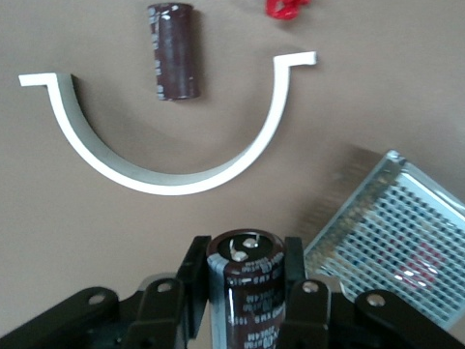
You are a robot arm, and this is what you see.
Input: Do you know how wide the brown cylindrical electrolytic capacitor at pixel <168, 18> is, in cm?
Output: I'd say 2.3 centimeters.
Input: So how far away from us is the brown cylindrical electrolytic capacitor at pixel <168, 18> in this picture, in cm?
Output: Somewhere near 23.6 centimeters.
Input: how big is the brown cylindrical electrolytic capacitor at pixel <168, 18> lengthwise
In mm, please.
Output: I'd say 61 millimeters.
